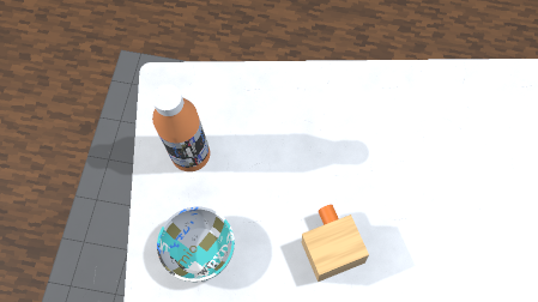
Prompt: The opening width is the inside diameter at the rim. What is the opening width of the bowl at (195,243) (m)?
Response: 0.082

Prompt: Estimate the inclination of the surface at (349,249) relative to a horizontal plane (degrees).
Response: 0

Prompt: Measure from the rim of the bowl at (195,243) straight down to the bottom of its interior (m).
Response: 0.029

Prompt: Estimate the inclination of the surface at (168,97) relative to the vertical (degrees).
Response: 90

